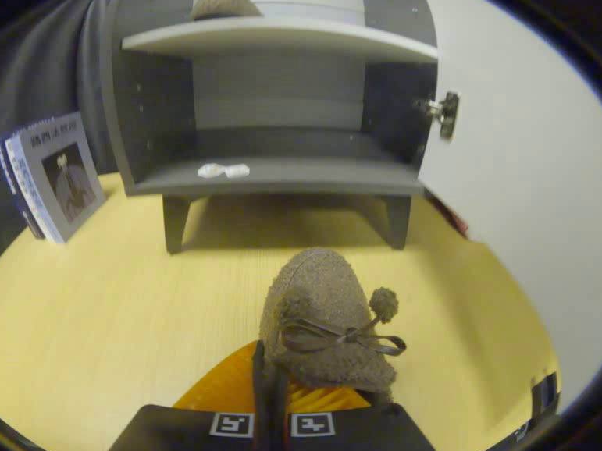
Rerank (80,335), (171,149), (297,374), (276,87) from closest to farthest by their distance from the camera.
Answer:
(297,374) → (80,335) → (171,149) → (276,87)

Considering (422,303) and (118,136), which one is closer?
(118,136)

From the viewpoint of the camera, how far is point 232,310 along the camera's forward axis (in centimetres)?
25.8

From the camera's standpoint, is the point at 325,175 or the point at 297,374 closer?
the point at 297,374

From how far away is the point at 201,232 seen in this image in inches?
14.77

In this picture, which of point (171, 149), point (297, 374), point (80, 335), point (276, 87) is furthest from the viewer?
point (276, 87)

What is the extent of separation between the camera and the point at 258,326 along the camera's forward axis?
9.57 inches

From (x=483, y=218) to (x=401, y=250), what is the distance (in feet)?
0.604

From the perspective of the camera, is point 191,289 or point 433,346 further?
point 191,289

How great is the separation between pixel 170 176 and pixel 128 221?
0.718ft

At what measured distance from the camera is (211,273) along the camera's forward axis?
304mm

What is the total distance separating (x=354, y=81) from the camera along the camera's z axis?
0.445m

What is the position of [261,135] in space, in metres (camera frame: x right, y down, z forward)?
(-0.064, -0.182, 0.419)

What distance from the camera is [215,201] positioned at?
0.457m

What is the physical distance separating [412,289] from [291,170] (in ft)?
0.746

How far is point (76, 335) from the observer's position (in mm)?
188

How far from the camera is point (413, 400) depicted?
0.171m

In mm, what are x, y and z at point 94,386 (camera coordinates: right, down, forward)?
(-207, 184, 141)

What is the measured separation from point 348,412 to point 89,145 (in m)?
0.961

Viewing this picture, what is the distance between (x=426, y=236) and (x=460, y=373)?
271 millimetres

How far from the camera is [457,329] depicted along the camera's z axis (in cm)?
24.5

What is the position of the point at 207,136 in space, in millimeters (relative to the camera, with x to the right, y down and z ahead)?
(-161, -185, 410)

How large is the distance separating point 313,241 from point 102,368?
1.108 ft
